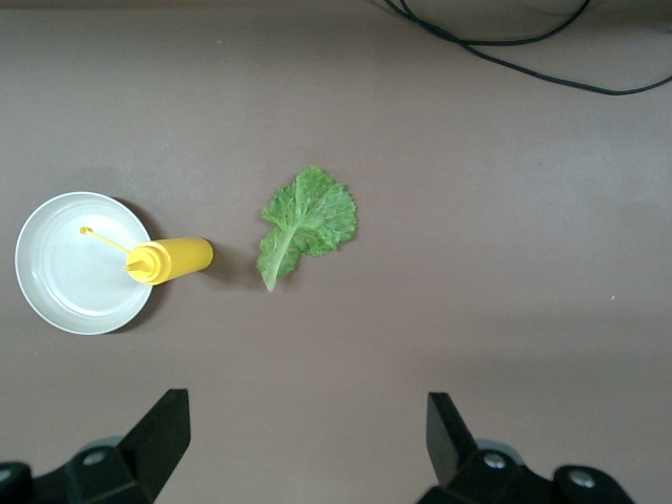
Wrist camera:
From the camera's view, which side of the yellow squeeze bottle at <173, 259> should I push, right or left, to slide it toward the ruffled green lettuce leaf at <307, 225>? Left
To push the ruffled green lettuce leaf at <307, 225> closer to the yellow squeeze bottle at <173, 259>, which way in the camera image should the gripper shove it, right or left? Left
